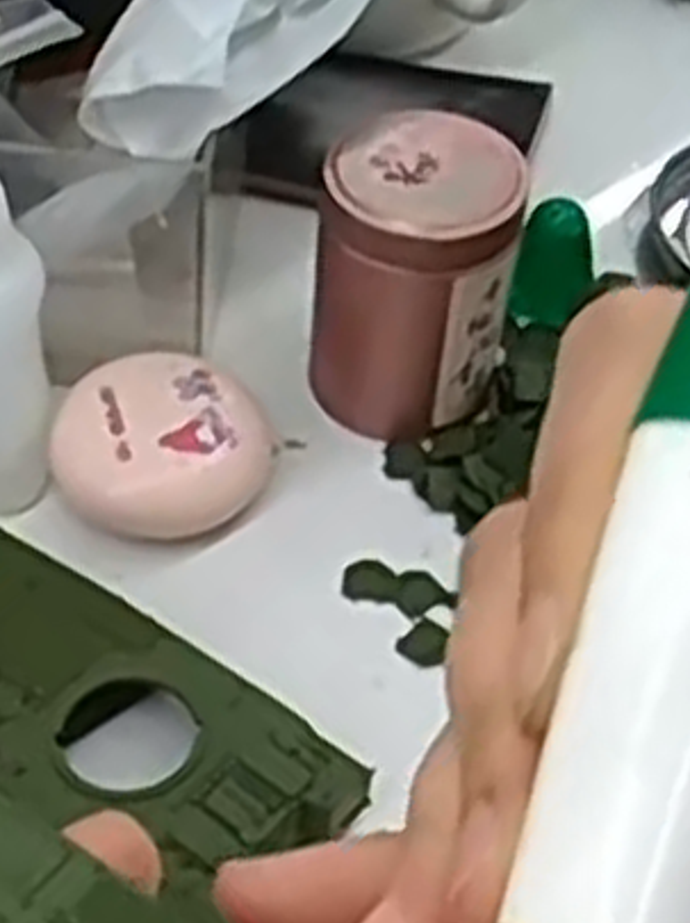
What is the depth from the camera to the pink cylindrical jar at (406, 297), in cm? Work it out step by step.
Edge pixels: (432, 111), (403, 440)
Physical size across the line of sight ~ 7.7 cm
Apparent size = sqrt((432 - 403)**2 + (440 - 111)**2) = 330 px
Focal length ~ 1630 px
Distance = focal length * physical size / apparent size = 1630 * 7.7 / 330 = 38.0 cm
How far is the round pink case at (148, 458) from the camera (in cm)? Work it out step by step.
Edge pixels: (49, 447), (274, 447)
Physical size across the line of sight ~ 5.1 cm
Apparent size = 274 - 49 = 225 px
Distance = focal length * physical size / apparent size = 1630 * 5.1 / 225 = 36.9 cm
